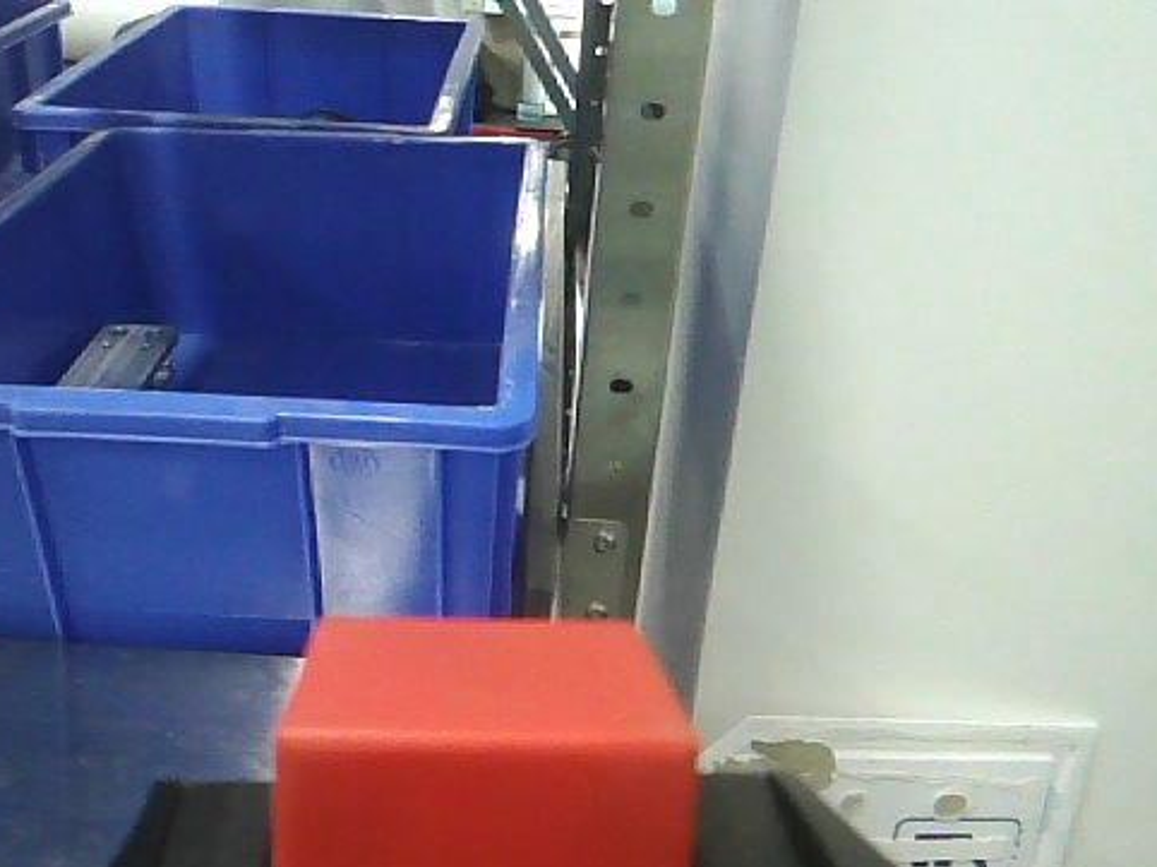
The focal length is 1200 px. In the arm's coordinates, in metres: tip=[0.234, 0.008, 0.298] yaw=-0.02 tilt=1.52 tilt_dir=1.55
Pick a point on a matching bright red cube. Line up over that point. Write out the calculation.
Matching bright red cube: pixel (486, 853)
Where the gripper would land: (467, 836)
Offset right in the picture ≈ 0.000 m
Offset up in the picture ≈ -0.025 m
Picture right, in the arm's axes = (cos(yaw), sin(yaw)) = (cos(-0.02), sin(-0.02)) = (1.000, -0.020)
Picture up, in the arm's axes = (-sin(yaw), cos(yaw)) = (0.020, 1.000)
Move = offset right × picture right + offset up × picture up = 0.000 × (1.000, -0.020) + (-0.025) × (0.020, 1.000) = (-0.001, -0.025) m
Target = tip + move = (0.234, 0.008) + (-0.001, -0.025) = (0.233, -0.017) m
Length of the move = √((-0.001)² + (-0.025)²) = 0.025 m
Lined up to begin with (within 0.02 m)? 0.025 ≥ 0.02, so no
